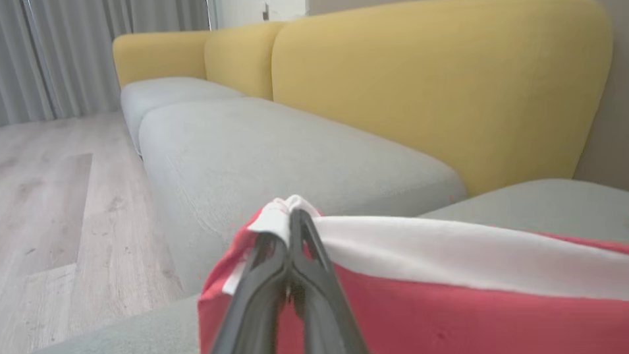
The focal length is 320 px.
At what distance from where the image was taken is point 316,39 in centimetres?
115.4

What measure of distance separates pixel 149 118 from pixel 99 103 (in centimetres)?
230.5

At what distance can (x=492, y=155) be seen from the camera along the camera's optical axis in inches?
27.51

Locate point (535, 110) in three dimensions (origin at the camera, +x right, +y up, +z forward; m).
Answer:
(0.418, 0.126, 0.647)

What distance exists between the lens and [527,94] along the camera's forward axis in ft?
2.091

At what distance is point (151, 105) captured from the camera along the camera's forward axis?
1.359m

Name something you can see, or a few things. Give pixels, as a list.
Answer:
- garment (489, 337)

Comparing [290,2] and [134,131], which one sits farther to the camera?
[290,2]

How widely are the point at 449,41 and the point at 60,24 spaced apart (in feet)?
10.723

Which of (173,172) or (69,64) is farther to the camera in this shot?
(69,64)

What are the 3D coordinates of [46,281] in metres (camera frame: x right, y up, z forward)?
(-0.751, -0.291, 0.809)

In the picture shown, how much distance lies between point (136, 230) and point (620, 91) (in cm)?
136.8

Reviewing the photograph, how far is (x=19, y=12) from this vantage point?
241.0cm

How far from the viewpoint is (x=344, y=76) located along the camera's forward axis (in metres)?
1.049

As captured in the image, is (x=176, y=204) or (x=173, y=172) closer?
(x=176, y=204)

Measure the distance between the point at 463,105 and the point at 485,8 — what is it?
0.624 feet

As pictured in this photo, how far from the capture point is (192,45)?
7.805 feet

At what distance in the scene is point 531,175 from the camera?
2.302 feet
